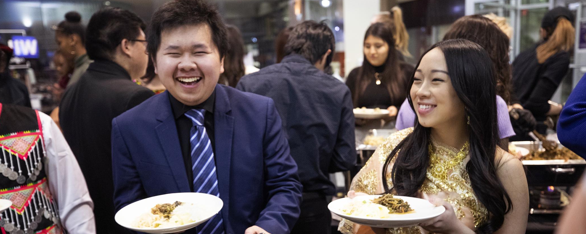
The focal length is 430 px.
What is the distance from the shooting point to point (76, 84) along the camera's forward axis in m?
2.43

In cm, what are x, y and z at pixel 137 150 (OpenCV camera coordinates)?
(-56, 12, 155)

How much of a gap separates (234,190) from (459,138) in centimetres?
85

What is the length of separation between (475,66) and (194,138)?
3.36ft

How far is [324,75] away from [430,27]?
735 centimetres

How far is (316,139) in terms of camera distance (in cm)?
256

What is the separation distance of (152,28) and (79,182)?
707 millimetres

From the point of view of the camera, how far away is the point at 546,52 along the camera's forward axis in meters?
3.88

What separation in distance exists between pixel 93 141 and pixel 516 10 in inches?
240

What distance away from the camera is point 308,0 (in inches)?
312

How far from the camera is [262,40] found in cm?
768

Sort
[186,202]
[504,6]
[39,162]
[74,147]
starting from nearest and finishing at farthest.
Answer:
[186,202]
[39,162]
[74,147]
[504,6]

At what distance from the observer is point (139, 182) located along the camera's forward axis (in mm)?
1582

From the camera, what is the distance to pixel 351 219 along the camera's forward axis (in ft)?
4.12

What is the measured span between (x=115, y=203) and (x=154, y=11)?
71cm

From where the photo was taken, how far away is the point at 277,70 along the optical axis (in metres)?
2.63

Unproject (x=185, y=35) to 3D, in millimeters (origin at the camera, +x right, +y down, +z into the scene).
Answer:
(-378, -285, 1506)

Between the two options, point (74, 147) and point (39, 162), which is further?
point (74, 147)

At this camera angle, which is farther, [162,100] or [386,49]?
[386,49]

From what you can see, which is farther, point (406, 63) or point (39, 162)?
point (406, 63)

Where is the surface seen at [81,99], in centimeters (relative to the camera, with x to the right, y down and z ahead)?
(-115, -9, 234)

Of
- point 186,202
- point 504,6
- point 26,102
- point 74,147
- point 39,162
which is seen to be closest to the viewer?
point 186,202

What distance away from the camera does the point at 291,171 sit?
66.1 inches
